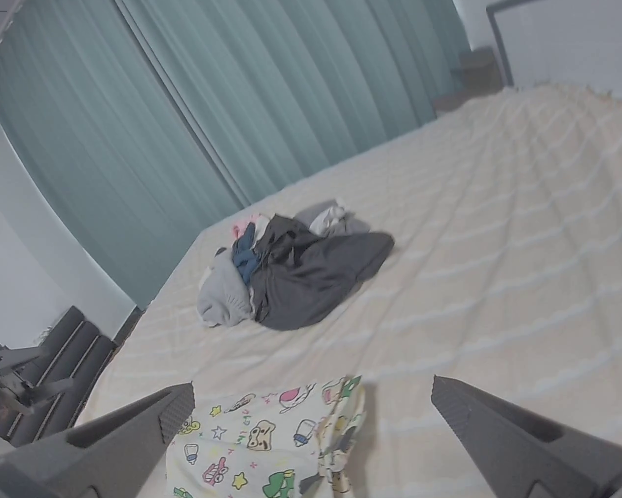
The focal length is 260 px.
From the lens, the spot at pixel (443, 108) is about 1.34 m away.
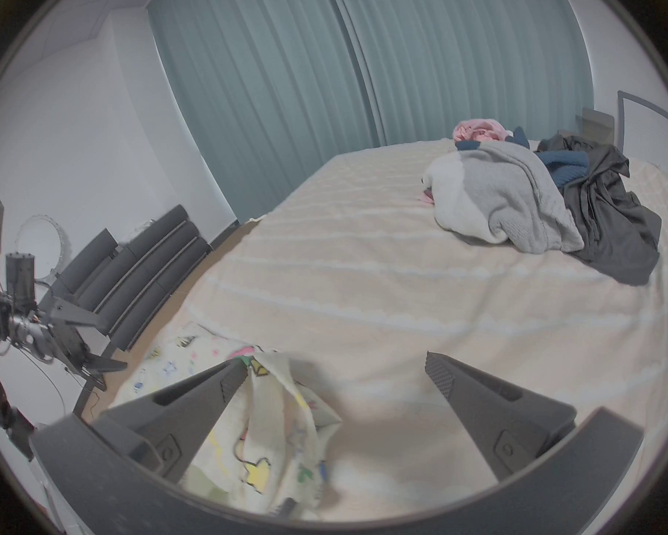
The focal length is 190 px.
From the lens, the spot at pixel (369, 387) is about 0.15 m away.
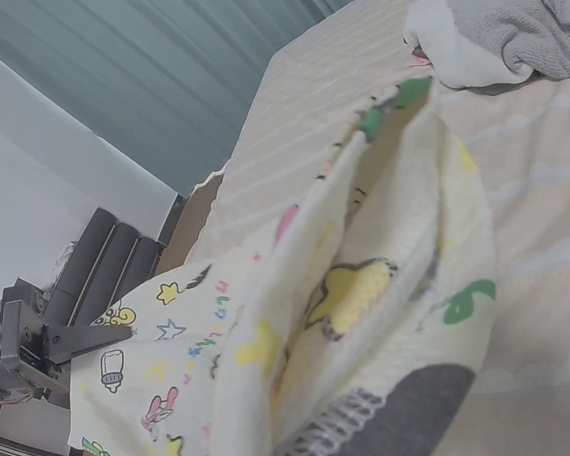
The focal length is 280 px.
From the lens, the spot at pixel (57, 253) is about 1.39 m away.
